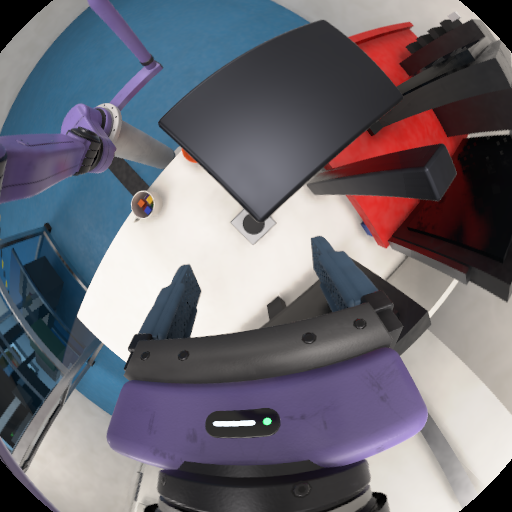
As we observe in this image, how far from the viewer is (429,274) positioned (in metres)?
0.542

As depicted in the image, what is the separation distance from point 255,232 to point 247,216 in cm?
5.7

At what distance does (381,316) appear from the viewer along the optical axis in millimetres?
66

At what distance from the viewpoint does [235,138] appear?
15.4cm

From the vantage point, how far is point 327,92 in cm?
14.0

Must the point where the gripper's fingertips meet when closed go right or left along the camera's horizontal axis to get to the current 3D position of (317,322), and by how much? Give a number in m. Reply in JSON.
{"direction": "right", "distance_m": 0.024}

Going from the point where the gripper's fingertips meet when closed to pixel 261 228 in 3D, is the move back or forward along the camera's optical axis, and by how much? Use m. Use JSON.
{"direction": "forward", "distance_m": 0.461}

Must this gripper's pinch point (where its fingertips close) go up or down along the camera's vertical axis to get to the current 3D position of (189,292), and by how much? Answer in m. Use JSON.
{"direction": "down", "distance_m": 0.019}

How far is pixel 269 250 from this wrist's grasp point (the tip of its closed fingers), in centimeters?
52.3

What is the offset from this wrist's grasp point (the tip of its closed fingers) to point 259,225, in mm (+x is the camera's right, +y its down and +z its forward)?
(14, -103, 458)

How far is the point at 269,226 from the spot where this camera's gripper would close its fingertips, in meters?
0.500

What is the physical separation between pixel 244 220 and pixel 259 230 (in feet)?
0.186

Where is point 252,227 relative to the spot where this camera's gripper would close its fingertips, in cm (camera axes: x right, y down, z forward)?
(-0.8, -9.7, 45.9)

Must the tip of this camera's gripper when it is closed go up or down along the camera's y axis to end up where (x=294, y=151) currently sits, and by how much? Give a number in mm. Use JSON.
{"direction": "up", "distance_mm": 103}

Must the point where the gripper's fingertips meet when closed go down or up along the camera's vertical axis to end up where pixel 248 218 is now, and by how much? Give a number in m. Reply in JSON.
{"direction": "up", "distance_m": 0.124}

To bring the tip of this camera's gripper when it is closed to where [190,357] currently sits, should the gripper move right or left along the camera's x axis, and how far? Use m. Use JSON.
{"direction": "left", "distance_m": 0.020}

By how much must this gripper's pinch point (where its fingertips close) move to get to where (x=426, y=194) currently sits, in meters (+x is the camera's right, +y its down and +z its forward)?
(0.215, -0.085, 0.019)

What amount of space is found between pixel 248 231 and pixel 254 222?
0.034 metres

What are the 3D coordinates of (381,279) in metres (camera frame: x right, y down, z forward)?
(0.287, 0.054, 0.386)

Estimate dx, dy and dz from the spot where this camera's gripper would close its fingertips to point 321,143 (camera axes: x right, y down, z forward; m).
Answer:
(0.064, -0.114, 0.004)
